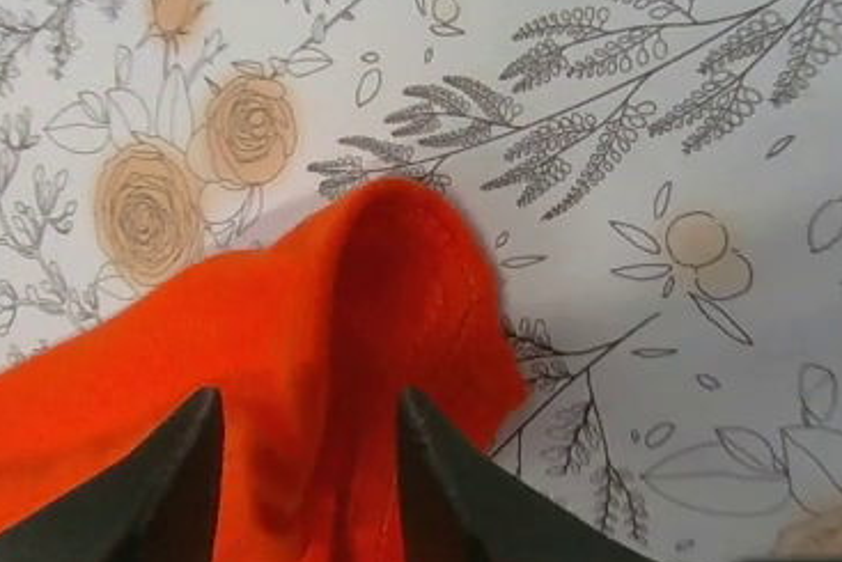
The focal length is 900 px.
Lateral offset direction of the cloth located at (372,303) relative to the TCP: left or right?

Right

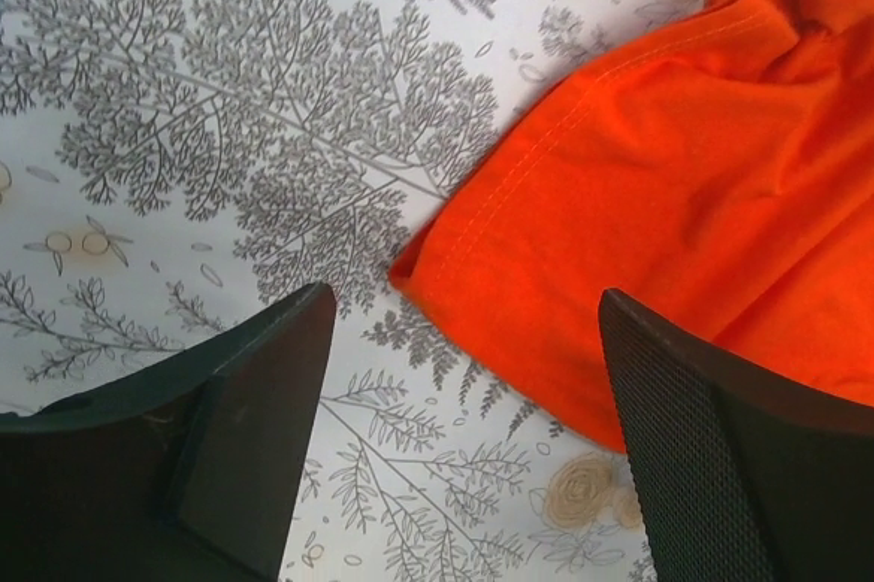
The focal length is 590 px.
Lateral offset direction of the floral cloth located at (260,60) relative to the TCP: left or right?

Left

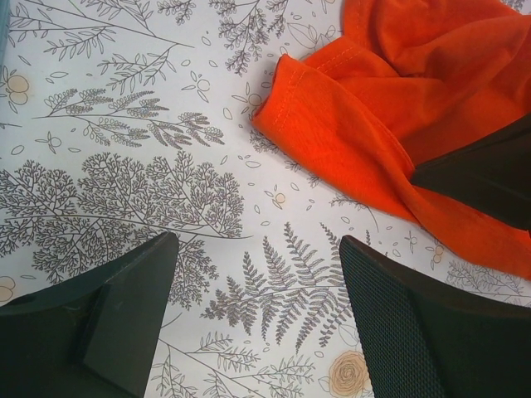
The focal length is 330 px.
Lateral offset direction of the cloth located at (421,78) relative to the TCP: left or right?

Right

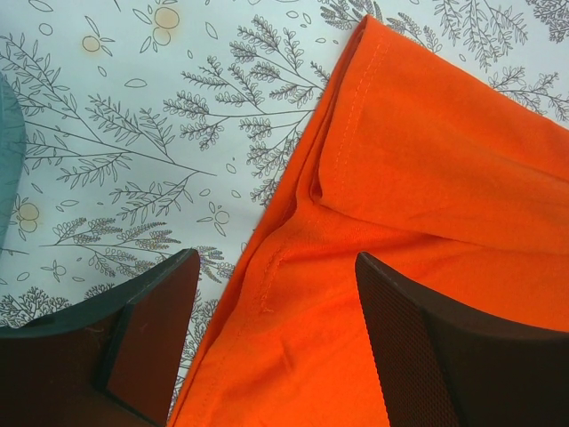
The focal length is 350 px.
Lateral offset direction of the cloth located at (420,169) relative to the TCP: left or right?

Right

